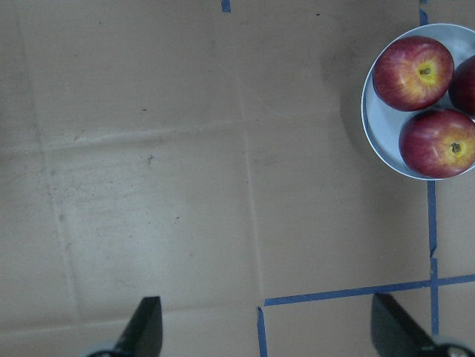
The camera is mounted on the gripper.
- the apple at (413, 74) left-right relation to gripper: Right
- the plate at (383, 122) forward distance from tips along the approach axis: 27.4 centimetres
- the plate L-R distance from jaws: Right: 16.2 centimetres
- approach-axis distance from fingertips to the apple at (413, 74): 20.9 centimetres
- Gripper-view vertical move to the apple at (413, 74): Up
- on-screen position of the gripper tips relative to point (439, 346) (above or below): Above
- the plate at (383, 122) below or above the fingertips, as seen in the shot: Above
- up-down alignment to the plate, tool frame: Up: 10.0 centimetres
